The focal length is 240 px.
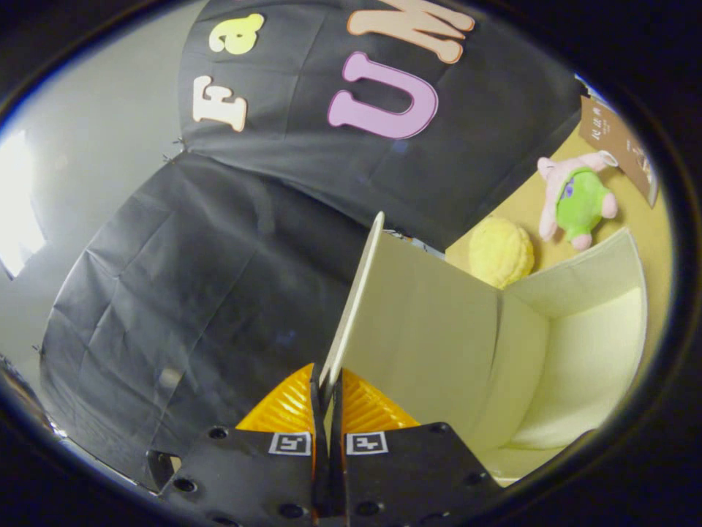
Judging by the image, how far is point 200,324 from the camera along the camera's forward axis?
1.880 ft

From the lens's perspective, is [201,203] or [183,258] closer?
[183,258]

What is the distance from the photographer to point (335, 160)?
80.4cm

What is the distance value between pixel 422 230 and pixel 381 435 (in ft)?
3.01

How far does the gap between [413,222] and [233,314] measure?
73.4 cm

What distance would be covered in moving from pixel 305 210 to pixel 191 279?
49.5 cm

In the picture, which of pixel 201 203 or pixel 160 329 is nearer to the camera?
pixel 160 329

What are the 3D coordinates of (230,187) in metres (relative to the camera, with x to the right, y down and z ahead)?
(-0.485, -0.368, 0.852)

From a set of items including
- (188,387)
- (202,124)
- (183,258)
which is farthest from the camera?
(202,124)

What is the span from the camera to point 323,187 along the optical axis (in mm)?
907

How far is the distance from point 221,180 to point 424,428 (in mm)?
1096

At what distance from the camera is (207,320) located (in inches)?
22.99

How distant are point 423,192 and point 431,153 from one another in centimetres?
16.8

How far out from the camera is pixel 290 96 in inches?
24.36

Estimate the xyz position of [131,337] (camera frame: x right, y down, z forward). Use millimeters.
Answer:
(-678, 259, 477)

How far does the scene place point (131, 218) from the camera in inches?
26.13

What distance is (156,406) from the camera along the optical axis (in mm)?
398

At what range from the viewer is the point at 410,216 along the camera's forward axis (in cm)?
88.5

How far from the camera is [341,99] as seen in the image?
0.60m

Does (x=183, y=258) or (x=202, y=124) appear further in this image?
(x=202, y=124)

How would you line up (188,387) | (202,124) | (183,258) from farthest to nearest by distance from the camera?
(202,124) > (183,258) > (188,387)

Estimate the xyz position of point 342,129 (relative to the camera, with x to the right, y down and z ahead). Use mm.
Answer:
(-17, -520, 698)

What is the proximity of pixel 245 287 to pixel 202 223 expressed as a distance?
1.115ft
